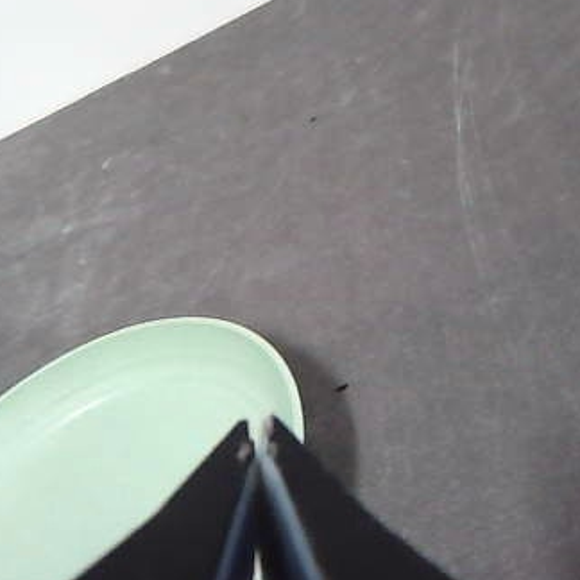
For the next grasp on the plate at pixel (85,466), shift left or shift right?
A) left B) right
A

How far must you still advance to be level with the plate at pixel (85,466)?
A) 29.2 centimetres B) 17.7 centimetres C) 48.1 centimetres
B

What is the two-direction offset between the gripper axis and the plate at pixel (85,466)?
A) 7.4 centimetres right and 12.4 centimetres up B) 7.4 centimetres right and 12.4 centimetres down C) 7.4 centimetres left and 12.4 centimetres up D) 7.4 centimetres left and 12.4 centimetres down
D

